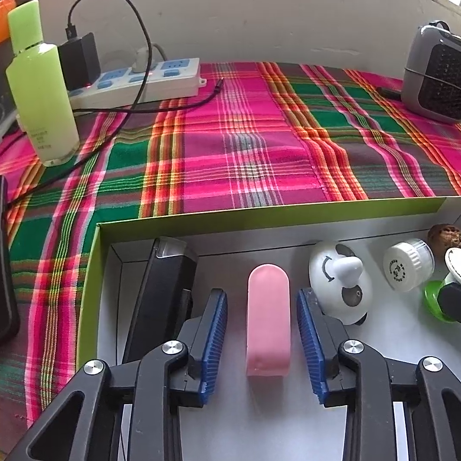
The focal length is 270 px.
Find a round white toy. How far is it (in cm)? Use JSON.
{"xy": [339, 280], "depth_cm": 11.8}
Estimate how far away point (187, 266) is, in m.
0.116
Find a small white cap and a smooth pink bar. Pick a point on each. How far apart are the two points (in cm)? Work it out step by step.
Small white cap: pixel (409, 261), depth ~ 12.3 cm
Smooth pink bar: pixel (269, 286), depth ~ 11.0 cm
Difference across the image ~ 7.4 cm
Depth difference = 12.3 - 11.0 = 1.3 cm
Total distance = sqrt(difference across the image**2 + depth difference**2) = sqrt(7.4**2 + 1.3**2) = 7.5 cm
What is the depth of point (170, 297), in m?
0.103
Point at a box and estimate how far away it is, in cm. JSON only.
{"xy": [264, 437], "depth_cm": 9.1}
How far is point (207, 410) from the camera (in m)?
0.097
